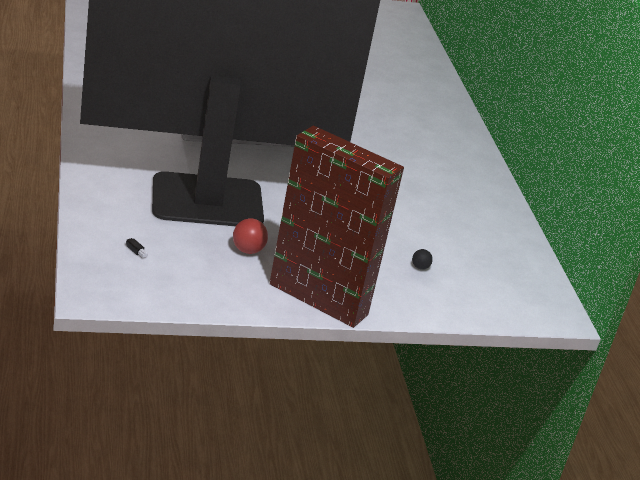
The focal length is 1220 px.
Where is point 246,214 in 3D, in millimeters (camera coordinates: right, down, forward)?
(-145, -50, 2409)

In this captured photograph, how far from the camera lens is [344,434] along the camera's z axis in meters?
3.233

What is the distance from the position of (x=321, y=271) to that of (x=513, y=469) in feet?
2.573

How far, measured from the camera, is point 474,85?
3.031 metres

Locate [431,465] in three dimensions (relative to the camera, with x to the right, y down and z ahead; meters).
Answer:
(0.292, 0.590, 3.191)

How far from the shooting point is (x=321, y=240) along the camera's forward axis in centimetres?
213.5

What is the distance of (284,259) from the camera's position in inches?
86.57

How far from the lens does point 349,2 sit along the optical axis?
7.312ft

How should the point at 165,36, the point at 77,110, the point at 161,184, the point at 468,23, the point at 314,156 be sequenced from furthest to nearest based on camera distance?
1. the point at 468,23
2. the point at 77,110
3. the point at 161,184
4. the point at 165,36
5. the point at 314,156

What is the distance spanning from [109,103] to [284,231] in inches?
16.92

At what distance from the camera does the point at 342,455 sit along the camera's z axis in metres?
3.165

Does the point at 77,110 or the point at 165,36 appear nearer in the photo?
the point at 165,36

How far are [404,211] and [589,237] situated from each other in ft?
1.301

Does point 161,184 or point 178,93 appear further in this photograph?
point 161,184

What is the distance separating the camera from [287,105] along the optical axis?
2.336m

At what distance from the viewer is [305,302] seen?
2213 millimetres

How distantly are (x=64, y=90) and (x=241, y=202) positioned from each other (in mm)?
563
